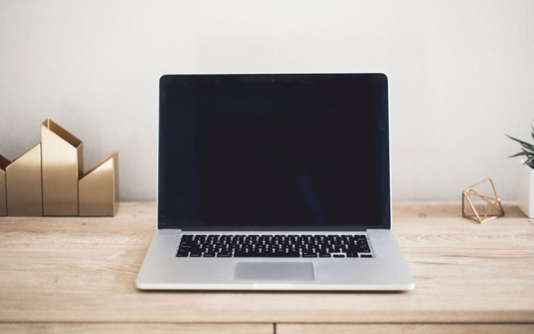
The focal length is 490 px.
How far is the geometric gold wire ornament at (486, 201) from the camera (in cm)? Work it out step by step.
Edge pixels: (473, 184), (486, 221)
Physical size ~ 9.3 cm
Size in pixels = sqrt((486 - 473)**2 + (221 - 184)**2) = 39 px
Distance from the camera = focal length * physical size / size in pixels = 490 * 9.3 / 39 = 116.8 cm
